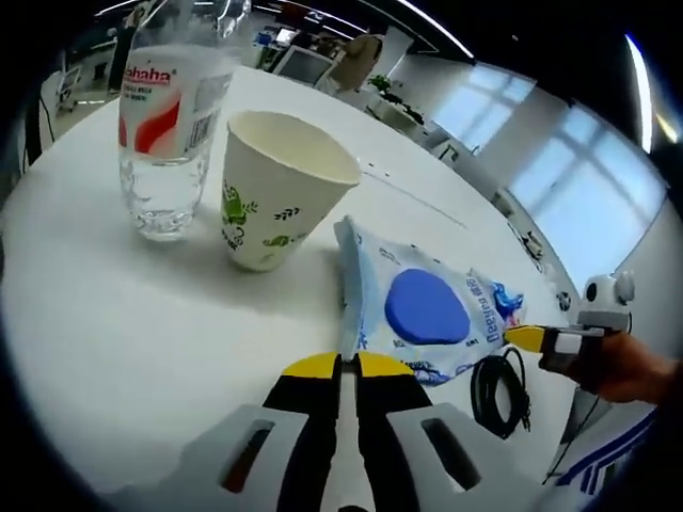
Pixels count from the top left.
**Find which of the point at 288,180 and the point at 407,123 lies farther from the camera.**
the point at 407,123

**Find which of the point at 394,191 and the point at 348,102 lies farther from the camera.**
the point at 348,102

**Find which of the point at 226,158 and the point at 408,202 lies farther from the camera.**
the point at 408,202

